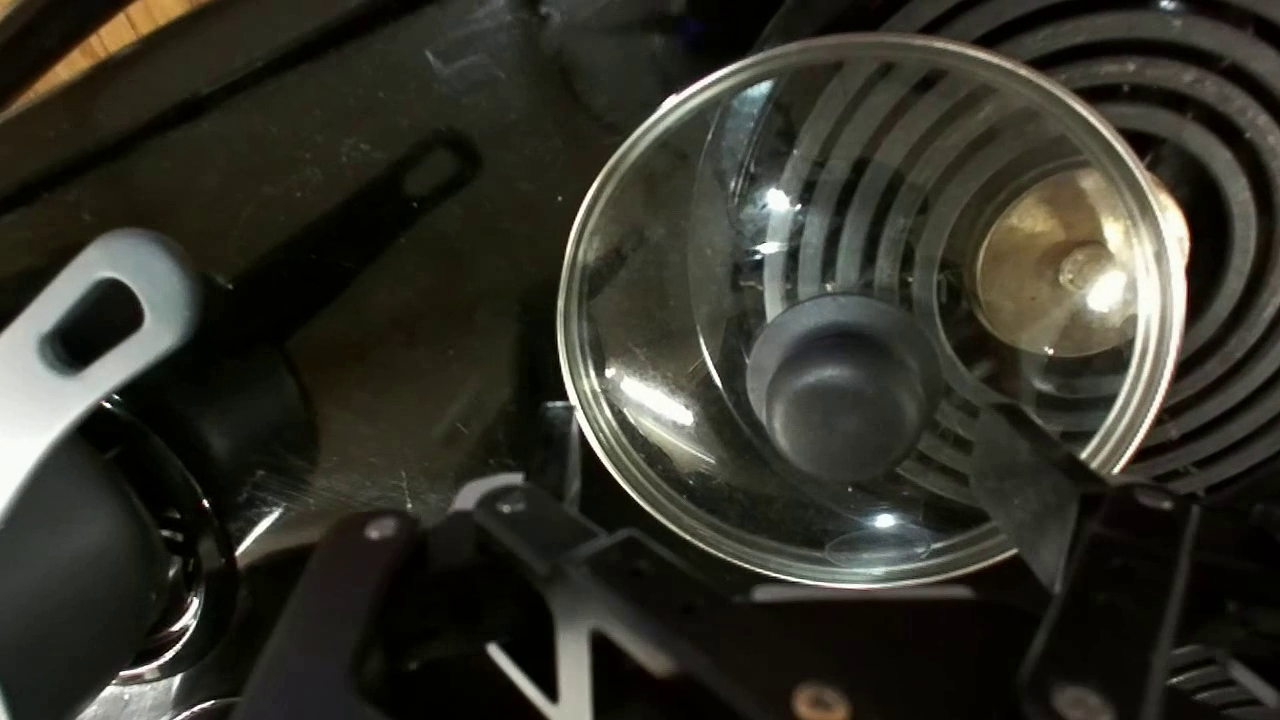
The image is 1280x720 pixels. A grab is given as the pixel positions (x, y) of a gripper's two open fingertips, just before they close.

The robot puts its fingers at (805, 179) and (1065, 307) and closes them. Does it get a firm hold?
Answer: No

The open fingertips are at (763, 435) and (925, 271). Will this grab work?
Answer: Yes

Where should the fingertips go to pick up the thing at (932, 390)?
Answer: [[714, 361], [981, 361]]

